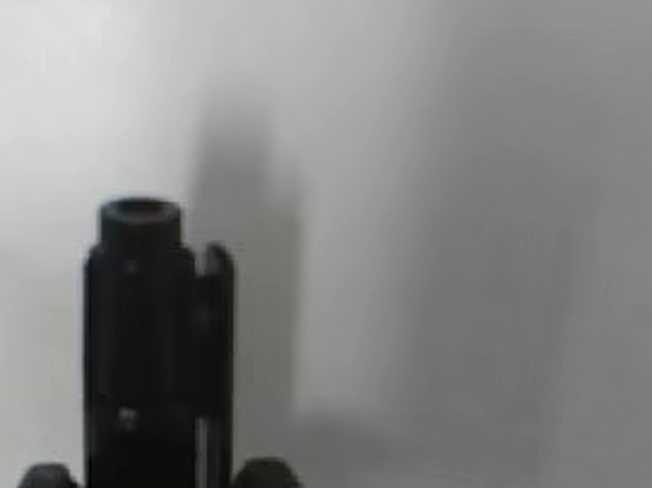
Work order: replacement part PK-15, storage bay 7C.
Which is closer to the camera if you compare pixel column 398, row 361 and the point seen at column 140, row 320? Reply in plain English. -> Depth-wise, of pixel column 398, row 361 and the point seen at column 140, row 320, the nearer is the point seen at column 140, row 320.
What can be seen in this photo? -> A black device with a round, hollow-looking tip stands before a plain surface bearing soft shadows.
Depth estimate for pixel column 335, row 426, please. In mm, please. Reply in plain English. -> The camera depth at pixel column 335, row 426 is 140 millimeters.
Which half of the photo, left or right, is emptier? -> The right half.
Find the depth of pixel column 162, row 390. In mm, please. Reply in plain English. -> The distance between the lens and pixel column 162, row 390 is 102 millimeters.
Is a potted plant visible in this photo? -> No, there is no potted plant in view.
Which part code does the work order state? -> PK-15
